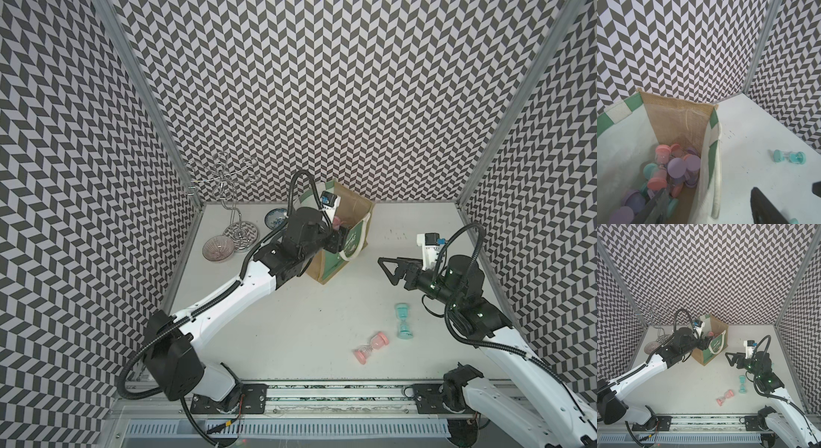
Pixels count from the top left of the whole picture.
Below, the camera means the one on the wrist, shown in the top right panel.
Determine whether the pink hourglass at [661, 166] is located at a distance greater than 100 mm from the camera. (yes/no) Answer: Yes.
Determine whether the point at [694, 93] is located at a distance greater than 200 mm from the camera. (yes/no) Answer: Yes.
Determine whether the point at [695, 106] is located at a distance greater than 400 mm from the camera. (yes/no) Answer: No.
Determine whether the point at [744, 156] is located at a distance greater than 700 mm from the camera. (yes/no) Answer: No.
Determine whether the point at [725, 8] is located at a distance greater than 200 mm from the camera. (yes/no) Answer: Yes.
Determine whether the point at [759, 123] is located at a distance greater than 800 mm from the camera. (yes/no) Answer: No.
